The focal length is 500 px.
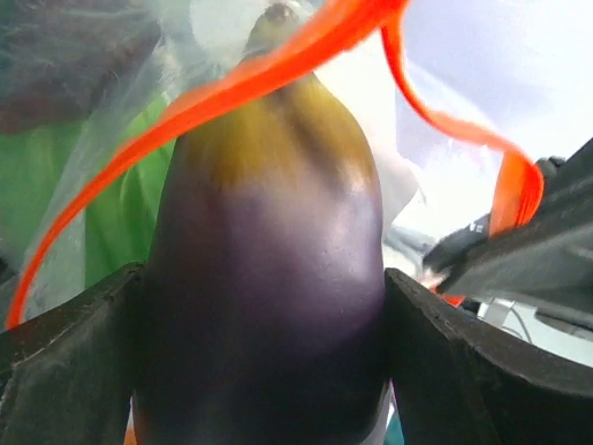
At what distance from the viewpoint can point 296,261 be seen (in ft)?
0.339

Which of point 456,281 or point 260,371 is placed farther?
point 456,281

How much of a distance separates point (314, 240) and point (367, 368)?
0.109 ft

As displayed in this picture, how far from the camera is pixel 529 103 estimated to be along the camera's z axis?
0.645 metres

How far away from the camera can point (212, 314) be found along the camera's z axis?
0.341ft

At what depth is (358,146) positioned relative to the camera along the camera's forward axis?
114mm

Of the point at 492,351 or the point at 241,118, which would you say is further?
the point at 241,118

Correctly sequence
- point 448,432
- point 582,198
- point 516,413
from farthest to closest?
point 582,198 → point 448,432 → point 516,413

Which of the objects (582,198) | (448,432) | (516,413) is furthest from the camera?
(582,198)

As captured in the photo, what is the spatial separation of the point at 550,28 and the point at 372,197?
1.949 ft

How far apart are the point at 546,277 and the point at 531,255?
1.9 centimetres

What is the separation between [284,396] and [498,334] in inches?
1.75

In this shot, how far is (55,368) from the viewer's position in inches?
3.05

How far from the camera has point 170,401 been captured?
110 millimetres

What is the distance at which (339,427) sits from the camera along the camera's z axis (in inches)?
4.38

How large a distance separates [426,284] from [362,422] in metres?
0.047

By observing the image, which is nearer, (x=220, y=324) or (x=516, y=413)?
(x=516, y=413)

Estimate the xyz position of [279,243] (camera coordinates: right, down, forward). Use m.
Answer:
(-0.004, 0.004, 0.103)

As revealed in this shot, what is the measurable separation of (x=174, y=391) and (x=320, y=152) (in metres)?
0.061

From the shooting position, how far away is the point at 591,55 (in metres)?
0.585

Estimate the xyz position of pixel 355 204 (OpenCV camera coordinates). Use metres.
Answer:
(0.013, -0.004, 0.110)

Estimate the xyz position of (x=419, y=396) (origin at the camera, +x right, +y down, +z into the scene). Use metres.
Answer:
(0.025, 0.035, 0.103)

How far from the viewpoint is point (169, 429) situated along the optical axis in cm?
11.1
